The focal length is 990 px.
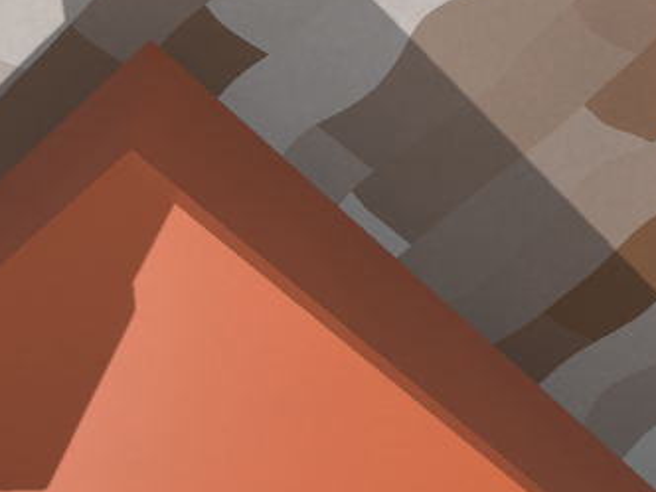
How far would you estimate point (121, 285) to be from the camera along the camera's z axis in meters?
0.096

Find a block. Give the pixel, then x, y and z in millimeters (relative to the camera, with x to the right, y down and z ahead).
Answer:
(253,417), at (-8, 18, 108)

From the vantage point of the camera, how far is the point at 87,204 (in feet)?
0.295

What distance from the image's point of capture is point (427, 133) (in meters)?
0.119

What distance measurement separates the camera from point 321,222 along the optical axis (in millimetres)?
115
